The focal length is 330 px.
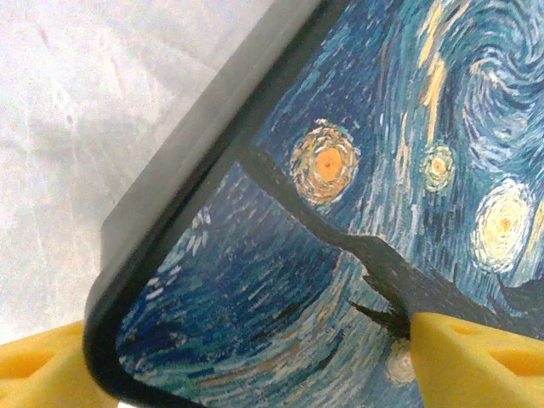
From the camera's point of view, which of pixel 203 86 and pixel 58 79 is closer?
pixel 58 79

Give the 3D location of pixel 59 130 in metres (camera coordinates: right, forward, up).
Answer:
(-0.075, 0.120, 0.027)

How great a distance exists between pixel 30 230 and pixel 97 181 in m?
0.03

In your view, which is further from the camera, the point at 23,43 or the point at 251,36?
the point at 251,36

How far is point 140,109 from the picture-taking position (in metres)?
0.13

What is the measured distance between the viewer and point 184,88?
0.448 ft

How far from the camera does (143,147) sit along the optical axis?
0.13 meters

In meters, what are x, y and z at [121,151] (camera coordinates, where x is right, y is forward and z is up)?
(-0.057, 0.130, 0.021)

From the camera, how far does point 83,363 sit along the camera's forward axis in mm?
71

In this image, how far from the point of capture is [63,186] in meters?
0.12

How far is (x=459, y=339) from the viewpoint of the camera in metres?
0.07

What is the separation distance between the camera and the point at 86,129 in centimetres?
12.3

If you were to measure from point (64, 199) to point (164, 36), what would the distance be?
7.4cm

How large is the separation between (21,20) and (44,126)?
0.03m

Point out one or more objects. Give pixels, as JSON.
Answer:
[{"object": "box", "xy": [382, 170]}]

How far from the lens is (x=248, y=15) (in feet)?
0.47
